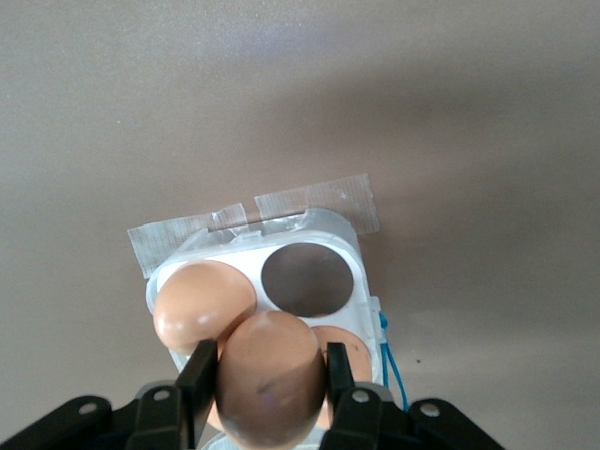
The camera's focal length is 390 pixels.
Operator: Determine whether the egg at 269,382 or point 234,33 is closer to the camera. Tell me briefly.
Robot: Looks like the egg at 269,382.
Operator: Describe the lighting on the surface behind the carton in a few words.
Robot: Dim and uneven, with soft shadows
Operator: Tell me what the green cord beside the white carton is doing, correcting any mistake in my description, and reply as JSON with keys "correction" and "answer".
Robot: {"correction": "the cord is blue, not green", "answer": "it hangs from the right side of the white carton"}
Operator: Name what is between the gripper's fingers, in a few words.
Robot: A brown egg
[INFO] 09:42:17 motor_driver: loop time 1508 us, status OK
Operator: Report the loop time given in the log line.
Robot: 1508 us
